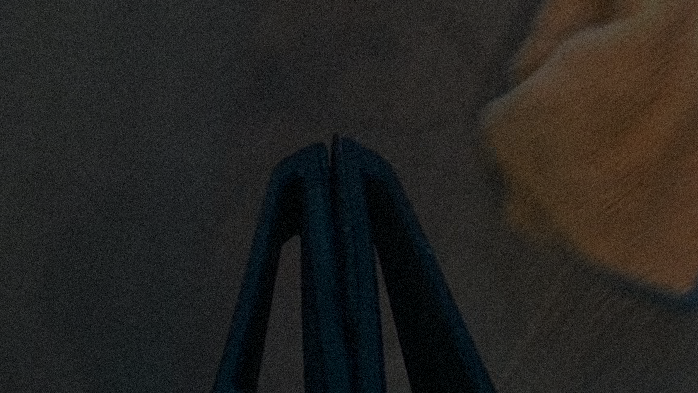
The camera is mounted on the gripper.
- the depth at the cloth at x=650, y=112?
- about 31.1 cm
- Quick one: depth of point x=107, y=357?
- about 45.0 cm
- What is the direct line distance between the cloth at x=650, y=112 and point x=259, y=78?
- about 17.1 cm
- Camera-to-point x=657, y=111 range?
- about 31.0 cm
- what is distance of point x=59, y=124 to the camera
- about 39.8 cm
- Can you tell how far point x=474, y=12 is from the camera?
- about 34.6 cm
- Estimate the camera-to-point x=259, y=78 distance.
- about 37.2 cm
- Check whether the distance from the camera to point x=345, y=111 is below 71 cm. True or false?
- true
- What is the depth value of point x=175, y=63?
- about 37.5 cm
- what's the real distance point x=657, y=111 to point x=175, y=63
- about 21.5 cm
